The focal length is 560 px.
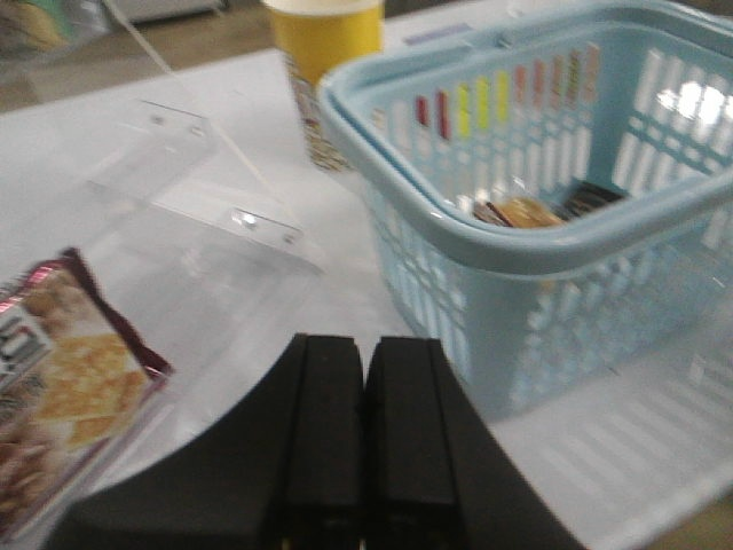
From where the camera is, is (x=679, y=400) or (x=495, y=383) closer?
(x=495, y=383)

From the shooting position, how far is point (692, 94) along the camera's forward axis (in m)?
0.46

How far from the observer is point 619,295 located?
13.63 inches

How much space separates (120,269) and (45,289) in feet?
0.65

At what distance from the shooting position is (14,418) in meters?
0.34

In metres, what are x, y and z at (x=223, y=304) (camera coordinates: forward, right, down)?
(0.502, -0.128, 0.049)

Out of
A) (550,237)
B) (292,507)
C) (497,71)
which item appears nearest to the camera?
(292,507)

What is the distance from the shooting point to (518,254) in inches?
10.05

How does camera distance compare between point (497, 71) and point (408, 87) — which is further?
point (497, 71)

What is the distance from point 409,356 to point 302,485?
0.121 ft

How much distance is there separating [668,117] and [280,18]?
35.7 centimetres

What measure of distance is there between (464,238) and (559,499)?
0.656ft

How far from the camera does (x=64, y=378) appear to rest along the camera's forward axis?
1.184 feet

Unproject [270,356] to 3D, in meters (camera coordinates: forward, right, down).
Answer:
(0.453, -0.078, 0.086)

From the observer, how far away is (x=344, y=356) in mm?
106

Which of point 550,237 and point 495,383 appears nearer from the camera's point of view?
point 550,237

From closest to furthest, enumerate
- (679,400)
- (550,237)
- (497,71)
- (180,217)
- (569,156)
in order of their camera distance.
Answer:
(550,237), (679,400), (497,71), (569,156), (180,217)

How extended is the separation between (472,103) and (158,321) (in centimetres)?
32.3

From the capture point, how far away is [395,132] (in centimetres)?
43.5

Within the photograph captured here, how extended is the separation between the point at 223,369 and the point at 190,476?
0.40 m

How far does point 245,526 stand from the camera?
0.06 m

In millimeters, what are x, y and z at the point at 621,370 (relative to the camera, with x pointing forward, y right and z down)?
(425, 191, 91)

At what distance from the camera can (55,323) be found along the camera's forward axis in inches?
13.96
